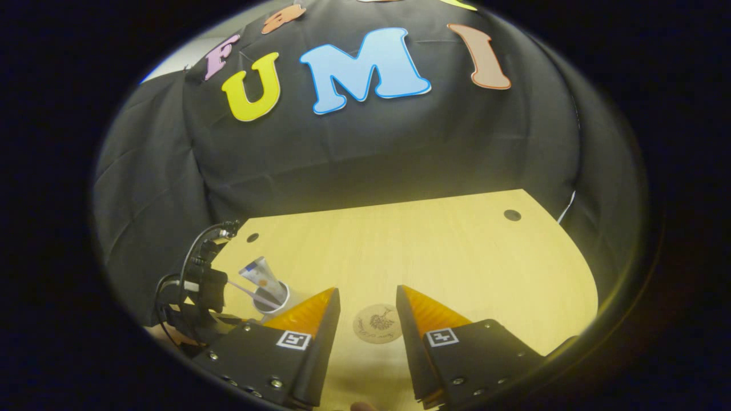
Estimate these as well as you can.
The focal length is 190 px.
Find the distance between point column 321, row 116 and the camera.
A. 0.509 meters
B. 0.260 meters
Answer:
A
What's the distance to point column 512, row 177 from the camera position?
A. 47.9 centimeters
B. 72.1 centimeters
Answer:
A
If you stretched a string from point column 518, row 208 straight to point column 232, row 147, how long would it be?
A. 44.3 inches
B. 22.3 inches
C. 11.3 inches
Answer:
A
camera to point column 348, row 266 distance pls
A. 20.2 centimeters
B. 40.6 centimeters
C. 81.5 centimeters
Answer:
B
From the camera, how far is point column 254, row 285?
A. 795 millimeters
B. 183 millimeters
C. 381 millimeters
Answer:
C
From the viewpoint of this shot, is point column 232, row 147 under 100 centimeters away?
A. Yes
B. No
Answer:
A
